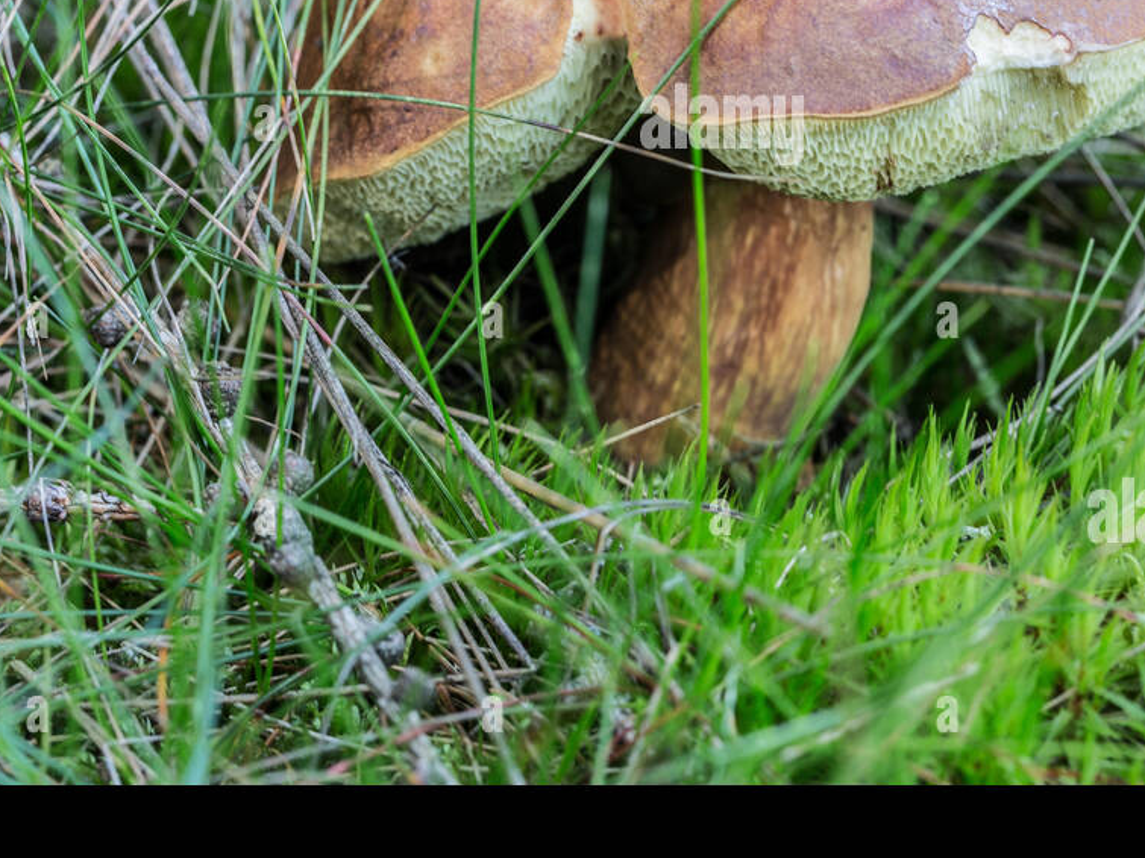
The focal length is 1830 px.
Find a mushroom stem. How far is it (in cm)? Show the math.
Position in the image: (748, 322)
Opposite edges: (611, 447), (853, 200)
Span in pixels = √((853 - 611)² + (447 - 200)²) = 346 px
True span ≈ 4.4 cm
Distance from the camera = focal length × true span / span in pixels = 1830 × 4.4 / 346 = 23.3 cm
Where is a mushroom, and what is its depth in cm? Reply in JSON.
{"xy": [795, 52], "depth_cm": 19.3}
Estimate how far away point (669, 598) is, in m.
0.183
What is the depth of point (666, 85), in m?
0.198
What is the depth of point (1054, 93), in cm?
20.2
